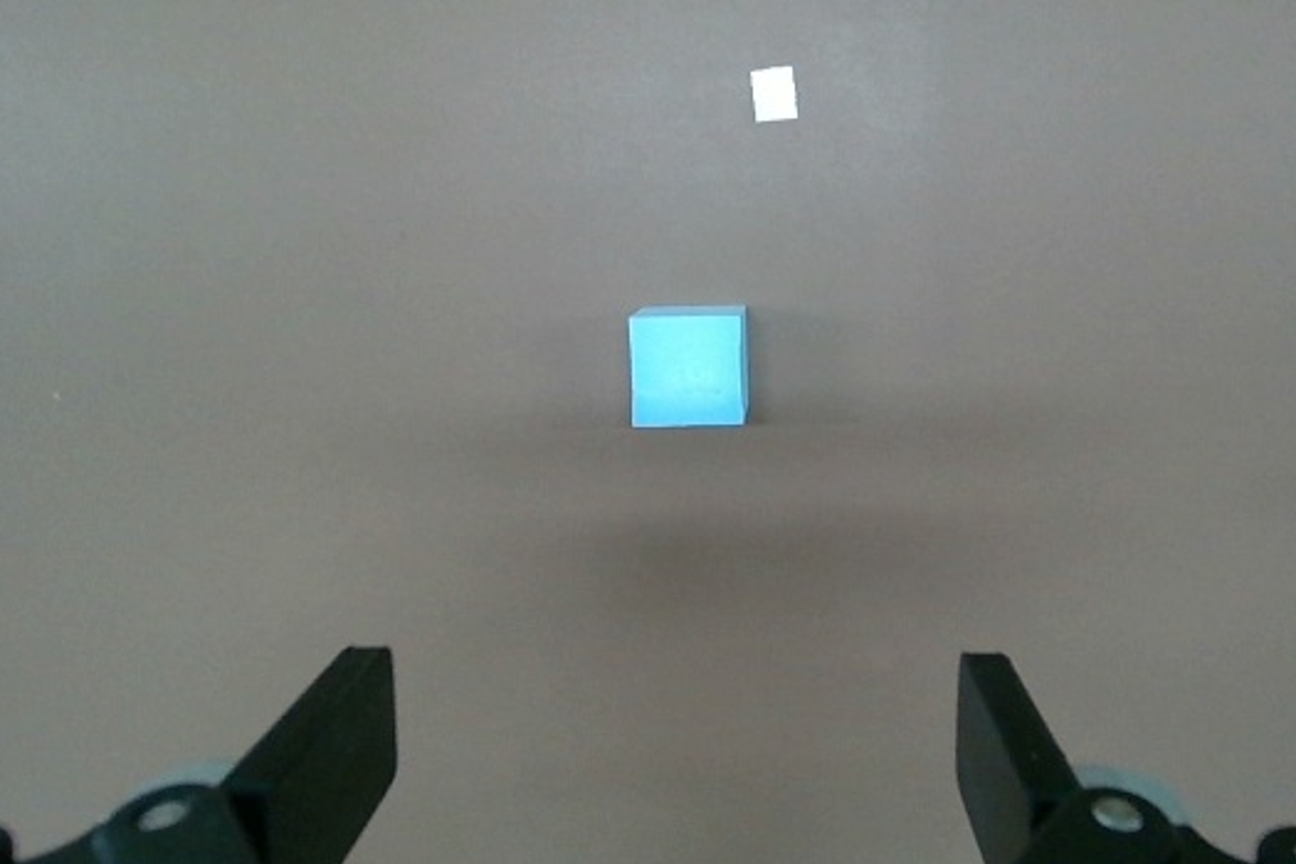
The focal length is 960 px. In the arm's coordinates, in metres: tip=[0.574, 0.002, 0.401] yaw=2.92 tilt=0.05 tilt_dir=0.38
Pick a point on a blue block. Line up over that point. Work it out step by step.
Blue block: pixel (689, 369)
Where the gripper would land: (751, 335)
Offset right in the picture ≈ -0.031 m
Offset up in the picture ≈ -0.008 m
Picture right, in the arm's axes = (cos(yaw), sin(yaw)) = (cos(2.92), sin(2.92)) = (-0.976, 0.220)
Picture up, in the arm's axes = (-sin(yaw), cos(yaw)) = (-0.220, -0.976)
Move = offset right × picture right + offset up × picture up = -0.031 × (-0.976, 0.220) + (-0.008) × (-0.220, -0.976) = (0.032, 0.001) m
New position = tip + move = (0.574, 0.002) + (0.032, 0.001) = (0.606, 0.003) m
Distance to move = √(0.032² + 0.001²) = 0.032 m
Lined up before moving (within 0.02 m)? 0.032 ≥ 0.02, so no
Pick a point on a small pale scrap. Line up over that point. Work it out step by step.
Small pale scrap: pixel (776, 92)
Where the gripper would land: (751, 335)
Offset right in the picture ≈ 0.016 m
Offset up in the picture ≈ 0.141 m
Picture right, in the arm's axes = (cos(yaw), sin(yaw)) = (cos(2.92), sin(2.92)) = (-0.976, 0.220)
Picture up, in the arm's axes = (-sin(yaw), cos(yaw)) = (-0.220, -0.976)
Move = offset right × picture right + offset up × picture up = 0.016 × (-0.976, 0.220) + 0.141 × (-0.220, -0.976) = (-0.047, -0.134) m
New position = tip + move = (0.574, 0.002) + (-0.047, -0.134) = (0.527, -0.132) m
Distance to move = √((-0.047)² + (-0.134)²) = 0.142 m
Lined up before moving (within 0.02 m)? 0.142 ≥ 0.02, so no
